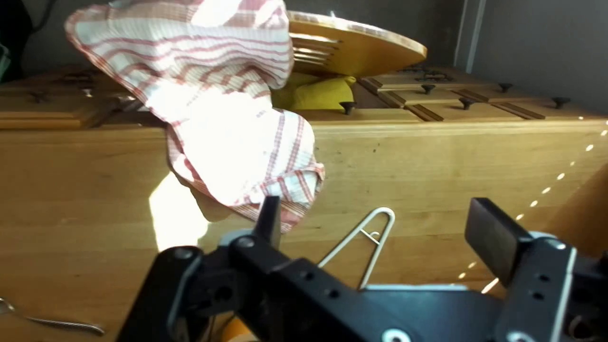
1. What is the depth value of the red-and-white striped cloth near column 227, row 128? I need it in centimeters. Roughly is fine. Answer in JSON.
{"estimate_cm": 49}
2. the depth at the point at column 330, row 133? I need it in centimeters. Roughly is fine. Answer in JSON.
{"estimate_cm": 51}
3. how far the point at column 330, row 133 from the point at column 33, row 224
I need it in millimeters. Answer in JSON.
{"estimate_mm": 456}
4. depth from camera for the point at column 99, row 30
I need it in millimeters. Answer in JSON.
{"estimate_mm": 403}
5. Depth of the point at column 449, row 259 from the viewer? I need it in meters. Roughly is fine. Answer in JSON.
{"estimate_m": 0.62}
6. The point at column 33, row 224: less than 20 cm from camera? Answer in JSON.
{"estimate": false}
